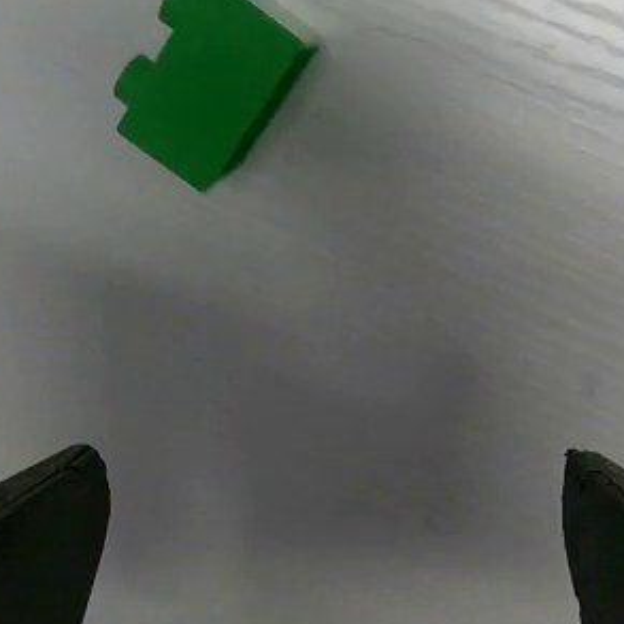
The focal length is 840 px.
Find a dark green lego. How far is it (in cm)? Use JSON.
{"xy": [199, 101], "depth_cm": 14.5}
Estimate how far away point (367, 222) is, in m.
0.181
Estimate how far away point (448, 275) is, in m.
0.184
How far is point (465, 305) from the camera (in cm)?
18.7
